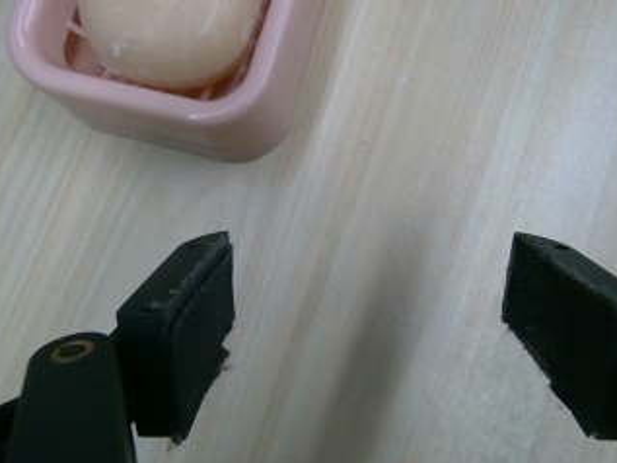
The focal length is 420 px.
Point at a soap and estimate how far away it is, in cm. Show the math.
Position in the image: (170, 43)
Edges: (92, 45), (248, 45)
Size in pixels = 248 − 92 = 156 px
True size ≈ 4.6 cm
Distance from the camera = focal length × true size / size in pixels = 420 × 4.6 / 156 = 12.4 cm
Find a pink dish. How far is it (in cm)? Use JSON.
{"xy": [224, 121], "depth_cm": 12.3}
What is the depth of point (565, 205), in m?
0.148
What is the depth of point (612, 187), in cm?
14.8
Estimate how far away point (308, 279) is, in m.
0.148
